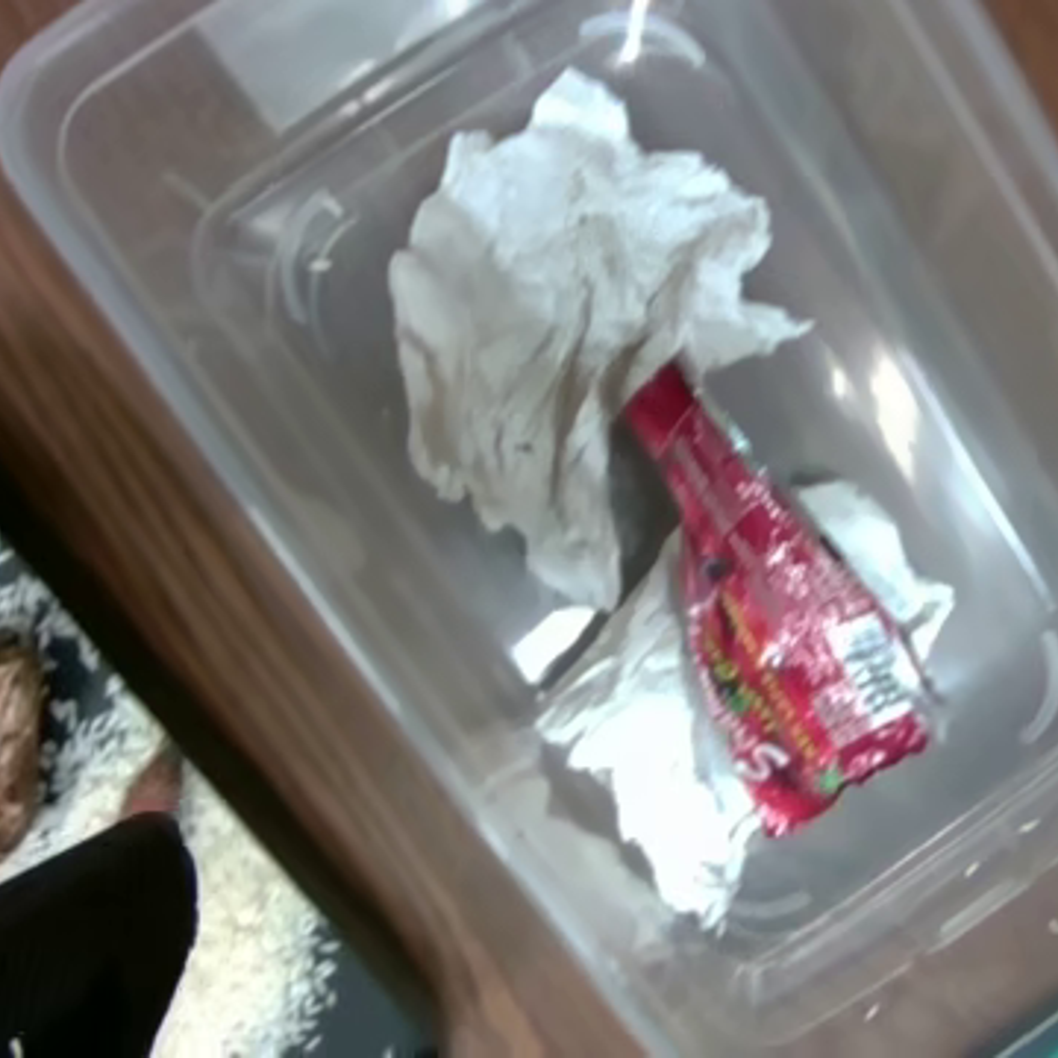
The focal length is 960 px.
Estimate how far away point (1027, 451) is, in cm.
31.3
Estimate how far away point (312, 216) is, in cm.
28.4
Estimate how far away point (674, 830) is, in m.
0.29
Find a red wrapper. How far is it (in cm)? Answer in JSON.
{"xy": [783, 621], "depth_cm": 27.4}
